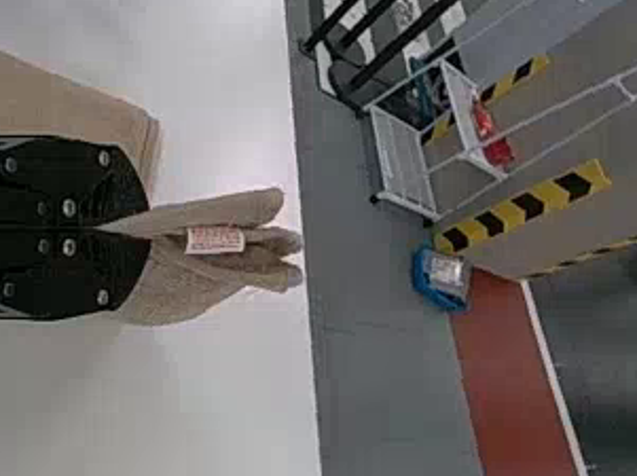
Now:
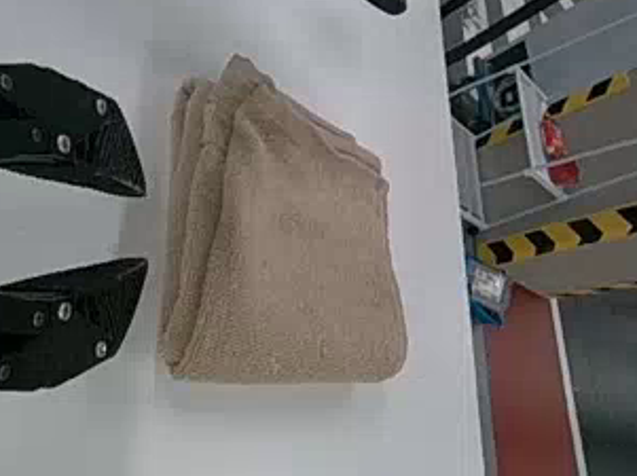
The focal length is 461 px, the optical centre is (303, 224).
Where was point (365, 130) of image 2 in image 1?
[173, 91]
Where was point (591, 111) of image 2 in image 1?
[517, 91]
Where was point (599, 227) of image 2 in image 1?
[541, 199]
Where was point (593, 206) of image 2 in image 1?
[532, 180]
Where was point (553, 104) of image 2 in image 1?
[484, 91]
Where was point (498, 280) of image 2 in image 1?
[456, 265]
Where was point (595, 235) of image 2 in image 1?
[538, 208]
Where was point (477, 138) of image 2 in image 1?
[421, 133]
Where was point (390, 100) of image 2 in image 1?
[209, 67]
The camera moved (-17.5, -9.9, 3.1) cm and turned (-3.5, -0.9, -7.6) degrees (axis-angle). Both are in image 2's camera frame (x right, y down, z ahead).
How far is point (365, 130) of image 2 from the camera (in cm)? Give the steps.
Match in image 1: (173, 91)
Lens distortion: small
Without the rotation = (173, 91) rotated by (3.5, 0.9, 7.6) degrees = (199, 45)
Shift in x = 199 - 365 = -166 px
Pixels from centre = 199 - 303 = -104 px
Depth = (focal length * move right - pixels from centre * move ahead) / shift = (461 * (-17.5) - (-104) * 3.1) / (-166) = (-8067.5 - (-322.4)) / (-166) = -7745.1 / (-166) = 46.7 cm
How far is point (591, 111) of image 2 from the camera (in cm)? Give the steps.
Match in image 1: (517, 91)
Lens distortion: small
Without the rotation = (517, 91) rotated by (3.5, 0.9, 7.6) degrees = (548, 90)
Shift in x = 548 - 591 = -43 px
Pixels from centre = 548 - 303 = 245 px
Depth = (focal length * move right - pixels from centre * move ahead) / shift = (461 * (-17.5) - 245 * 3.1) / (-43) = (-8067.5 - 759.5) / (-43) = -8827 / (-43) = 205.3 cm
